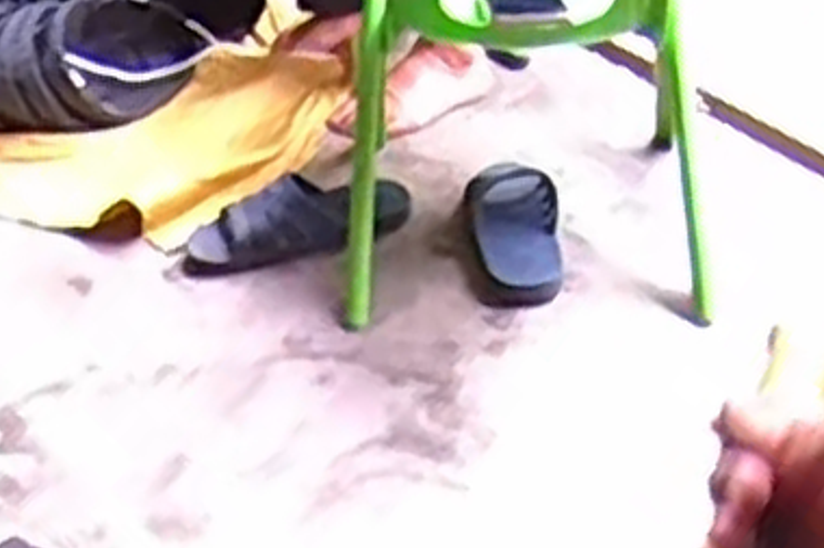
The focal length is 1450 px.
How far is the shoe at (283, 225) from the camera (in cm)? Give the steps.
Edge pixels: (185, 248), (411, 196)
Actual size across the view ≈ 24.4 cm
Size in pixels = sqrt((411 - 185)^2 + (248 - 196)^2) = 232 px
Distance from the camera = focal length * actual size / size in pixels = 1450 * 24.4 / 232 = 152.5 cm
